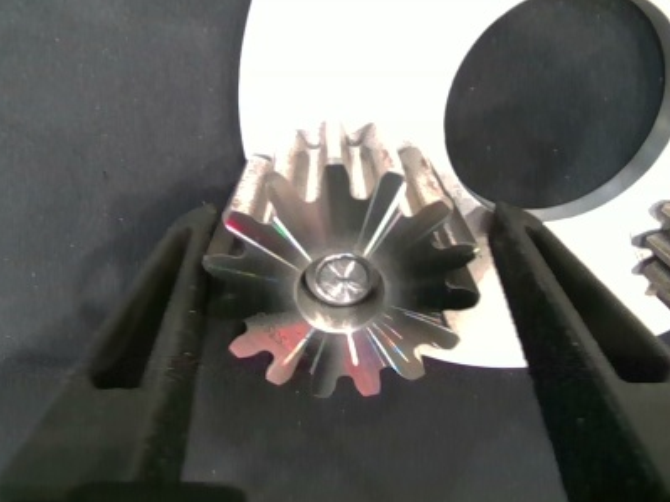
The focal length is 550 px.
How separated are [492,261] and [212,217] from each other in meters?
0.06

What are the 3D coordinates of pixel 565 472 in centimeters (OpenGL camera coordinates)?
(3.6, -3.5, -8.9)

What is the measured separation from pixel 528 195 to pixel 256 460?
11.7cm

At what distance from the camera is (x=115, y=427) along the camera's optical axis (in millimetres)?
69

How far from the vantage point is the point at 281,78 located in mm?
112

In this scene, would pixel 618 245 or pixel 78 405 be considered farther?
pixel 618 245

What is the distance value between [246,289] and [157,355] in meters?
0.03

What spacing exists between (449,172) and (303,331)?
51 millimetres

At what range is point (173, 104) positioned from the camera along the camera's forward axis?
119mm

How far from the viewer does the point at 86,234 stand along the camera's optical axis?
134 millimetres

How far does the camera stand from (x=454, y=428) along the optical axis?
0.564 ft

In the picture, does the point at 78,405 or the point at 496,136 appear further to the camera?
the point at 496,136

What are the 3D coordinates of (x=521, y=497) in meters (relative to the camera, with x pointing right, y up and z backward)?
(0.062, -0.083, -0.187)

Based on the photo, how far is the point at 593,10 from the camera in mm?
113

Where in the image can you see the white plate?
(329,44)

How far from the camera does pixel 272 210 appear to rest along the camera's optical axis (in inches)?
3.80

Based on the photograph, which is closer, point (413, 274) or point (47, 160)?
point (413, 274)

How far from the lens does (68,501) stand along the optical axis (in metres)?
0.06
